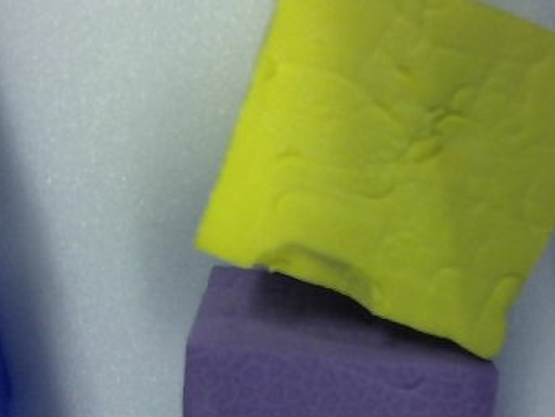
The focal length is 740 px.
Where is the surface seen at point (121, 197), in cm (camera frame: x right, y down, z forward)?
(-4.2, -0.3, 20.5)

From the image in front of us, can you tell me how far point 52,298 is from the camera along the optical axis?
0.692 feet

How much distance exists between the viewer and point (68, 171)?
8.01 inches

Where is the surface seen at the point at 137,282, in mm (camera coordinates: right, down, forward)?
(-39, 21, 209)

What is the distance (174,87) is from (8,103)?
0.144ft

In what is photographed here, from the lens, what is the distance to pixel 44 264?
209mm

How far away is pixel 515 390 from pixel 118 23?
151 mm

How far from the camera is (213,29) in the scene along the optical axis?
194 mm

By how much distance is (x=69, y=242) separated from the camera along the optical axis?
20.7 centimetres

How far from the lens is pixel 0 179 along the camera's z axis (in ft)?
0.67

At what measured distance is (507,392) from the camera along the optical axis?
0.21 metres

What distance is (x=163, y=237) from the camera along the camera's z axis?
0.679ft

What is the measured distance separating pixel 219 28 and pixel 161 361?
9.4cm

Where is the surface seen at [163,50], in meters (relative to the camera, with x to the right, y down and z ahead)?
(-0.029, -0.041, 0.196)

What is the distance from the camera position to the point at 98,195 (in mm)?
205

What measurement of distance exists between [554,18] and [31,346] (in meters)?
0.17
